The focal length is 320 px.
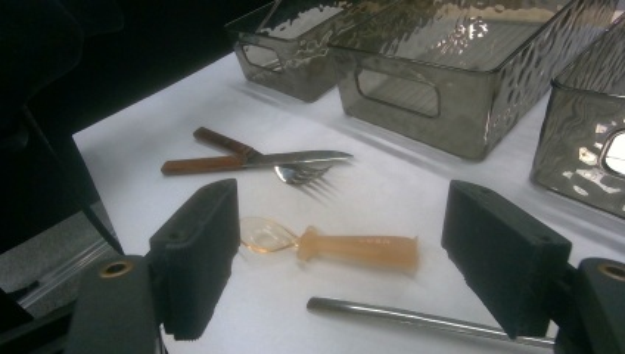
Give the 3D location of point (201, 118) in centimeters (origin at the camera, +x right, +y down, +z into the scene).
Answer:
(-14.4, -7.6, 41.6)

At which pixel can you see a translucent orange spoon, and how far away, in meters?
(332,244), 0.216 meters

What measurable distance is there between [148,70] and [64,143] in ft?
1.334

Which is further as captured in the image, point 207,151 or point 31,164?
point 31,164

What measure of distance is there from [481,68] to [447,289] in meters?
0.257

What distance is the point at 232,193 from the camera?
0.299 feet

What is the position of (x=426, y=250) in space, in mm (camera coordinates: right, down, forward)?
(74, 47, 205)

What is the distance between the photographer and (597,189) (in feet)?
0.611

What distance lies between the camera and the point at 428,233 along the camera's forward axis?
213 mm

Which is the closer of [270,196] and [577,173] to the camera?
[577,173]

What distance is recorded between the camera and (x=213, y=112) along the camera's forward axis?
1.375 ft

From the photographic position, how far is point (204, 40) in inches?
44.61

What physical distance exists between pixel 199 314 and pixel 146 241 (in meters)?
0.237

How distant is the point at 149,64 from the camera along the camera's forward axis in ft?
3.603

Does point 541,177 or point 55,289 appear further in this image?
point 55,289

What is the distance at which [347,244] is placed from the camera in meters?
0.212

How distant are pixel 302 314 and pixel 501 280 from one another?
0.143m

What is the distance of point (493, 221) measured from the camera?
77 mm
